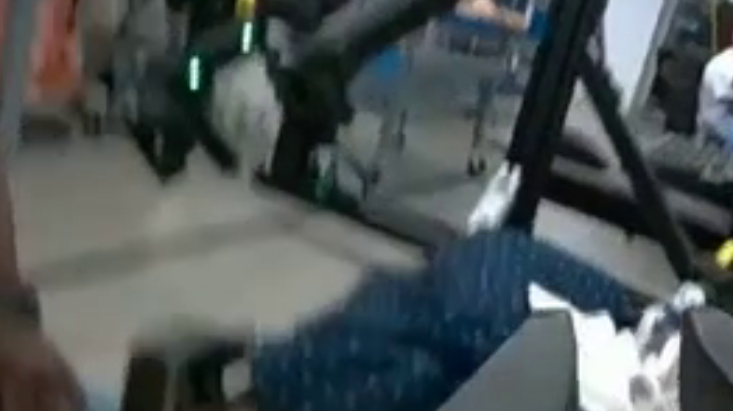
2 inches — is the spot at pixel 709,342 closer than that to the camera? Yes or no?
no
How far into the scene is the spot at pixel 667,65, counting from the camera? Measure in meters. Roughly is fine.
4.49 meters
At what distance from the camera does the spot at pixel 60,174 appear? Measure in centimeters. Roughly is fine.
375 centimeters
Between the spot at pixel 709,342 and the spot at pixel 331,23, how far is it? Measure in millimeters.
857 millimeters
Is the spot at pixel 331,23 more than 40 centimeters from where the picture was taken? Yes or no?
yes
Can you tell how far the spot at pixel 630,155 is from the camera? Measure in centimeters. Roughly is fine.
79 centimeters
